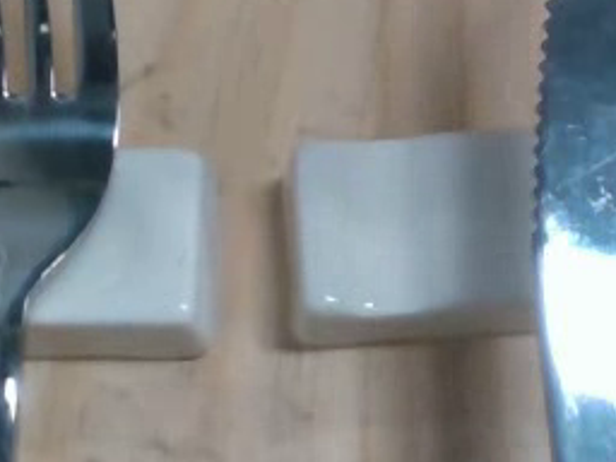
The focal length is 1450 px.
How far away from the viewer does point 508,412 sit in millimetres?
244

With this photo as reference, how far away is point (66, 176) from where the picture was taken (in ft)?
0.771

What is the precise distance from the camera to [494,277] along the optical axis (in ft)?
0.784

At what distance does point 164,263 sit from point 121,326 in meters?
0.012

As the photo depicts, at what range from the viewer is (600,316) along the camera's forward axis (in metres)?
0.176

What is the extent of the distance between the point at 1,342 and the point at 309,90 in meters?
0.073

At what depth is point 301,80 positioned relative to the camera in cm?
26.8

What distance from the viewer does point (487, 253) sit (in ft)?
0.789

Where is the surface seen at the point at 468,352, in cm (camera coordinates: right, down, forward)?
(2.7, 2.1, 24.8)

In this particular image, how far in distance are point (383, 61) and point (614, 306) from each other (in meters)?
0.104

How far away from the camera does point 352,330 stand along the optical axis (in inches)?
9.58

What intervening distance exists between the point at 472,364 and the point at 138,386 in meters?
0.057

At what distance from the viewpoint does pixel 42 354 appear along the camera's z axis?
0.805 ft

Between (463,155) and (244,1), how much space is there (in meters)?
0.056

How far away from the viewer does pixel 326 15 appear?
0.895 feet

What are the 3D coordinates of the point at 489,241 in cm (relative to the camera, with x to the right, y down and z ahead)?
(3.0, 0.2, 24.1)

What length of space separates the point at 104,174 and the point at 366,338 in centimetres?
5.1

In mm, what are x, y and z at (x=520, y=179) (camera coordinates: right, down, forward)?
(36, -9, 245)
